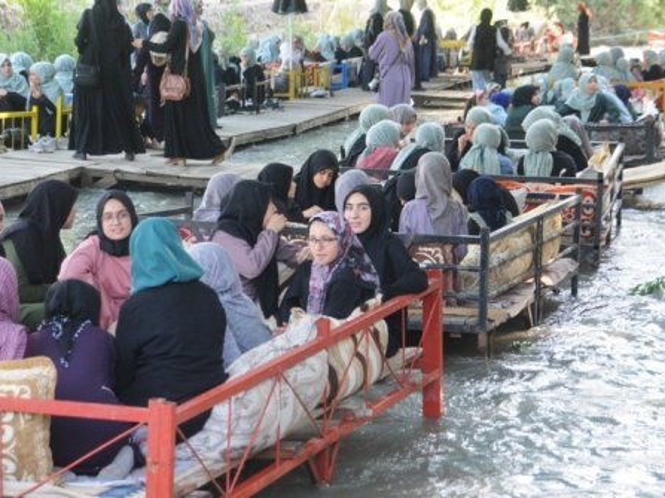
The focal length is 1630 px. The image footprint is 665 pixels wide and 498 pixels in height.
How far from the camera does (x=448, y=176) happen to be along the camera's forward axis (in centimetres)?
827

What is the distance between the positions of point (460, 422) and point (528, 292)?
5.59ft

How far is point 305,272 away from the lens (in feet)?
22.1

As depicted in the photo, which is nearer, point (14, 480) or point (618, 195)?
point (14, 480)

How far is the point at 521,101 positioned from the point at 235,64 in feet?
26.2

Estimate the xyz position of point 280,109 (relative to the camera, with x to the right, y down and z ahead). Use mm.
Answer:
(-665, -1787, 20889)

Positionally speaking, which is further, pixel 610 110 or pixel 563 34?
pixel 563 34

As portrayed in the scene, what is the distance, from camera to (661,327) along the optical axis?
30.4 ft

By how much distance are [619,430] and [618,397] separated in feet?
1.92

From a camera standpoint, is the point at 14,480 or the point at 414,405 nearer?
the point at 14,480

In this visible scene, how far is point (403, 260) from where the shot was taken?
22.3ft

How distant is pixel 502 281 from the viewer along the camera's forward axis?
8268mm

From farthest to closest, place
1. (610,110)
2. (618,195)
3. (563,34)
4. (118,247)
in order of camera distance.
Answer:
(563,34), (610,110), (618,195), (118,247)

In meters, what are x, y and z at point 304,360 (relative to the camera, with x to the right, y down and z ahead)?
(-0.09, 0.37, 5.35)

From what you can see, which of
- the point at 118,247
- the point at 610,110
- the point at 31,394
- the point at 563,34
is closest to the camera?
the point at 31,394

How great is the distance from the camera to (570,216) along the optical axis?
397 inches

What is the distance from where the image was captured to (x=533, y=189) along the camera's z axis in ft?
33.4

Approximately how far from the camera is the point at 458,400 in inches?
296

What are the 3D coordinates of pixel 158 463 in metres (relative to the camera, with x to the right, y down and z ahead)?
(-0.46, 0.57, 4.35)

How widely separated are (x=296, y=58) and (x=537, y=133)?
12055 mm

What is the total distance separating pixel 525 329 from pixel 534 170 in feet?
7.29

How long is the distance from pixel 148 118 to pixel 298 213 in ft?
22.0

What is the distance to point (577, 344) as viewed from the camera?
8.74 metres
